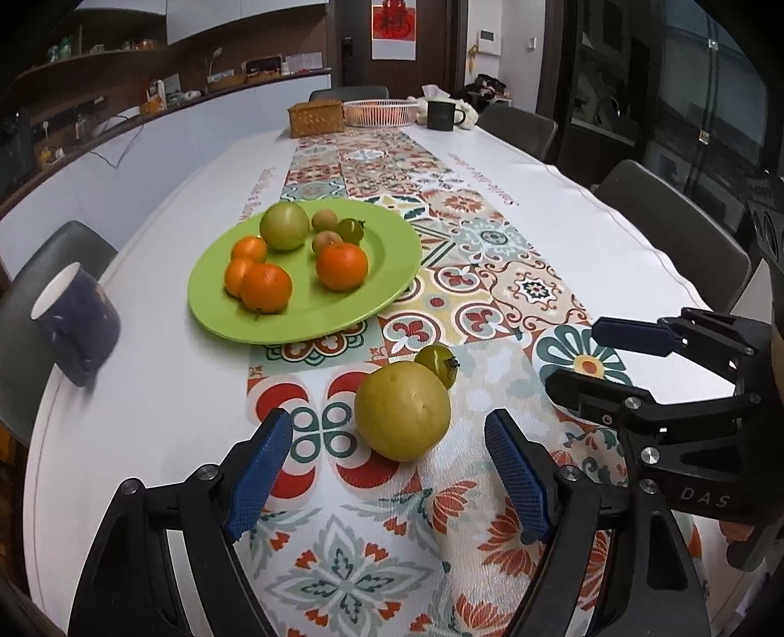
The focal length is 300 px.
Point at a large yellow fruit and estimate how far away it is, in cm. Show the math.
Location: (403, 412)
Opposite edges: (372, 373), (432, 447)
Size in pixels = sqrt((432 - 372)^2 + (447 - 373)^2) = 95 px
Real size ≈ 4.6 cm
Distance from the camera = focal length * real size / size in pixels = 300 * 4.6 / 95 = 14.5 cm
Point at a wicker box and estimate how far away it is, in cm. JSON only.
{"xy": [315, 117], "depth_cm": 67.9}
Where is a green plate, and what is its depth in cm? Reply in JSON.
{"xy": [313, 314], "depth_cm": 21.2}
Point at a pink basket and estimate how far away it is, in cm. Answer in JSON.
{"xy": [379, 112], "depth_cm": 73.5}
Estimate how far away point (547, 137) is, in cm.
59.2
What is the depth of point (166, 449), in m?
0.152
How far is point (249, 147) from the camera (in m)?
0.707
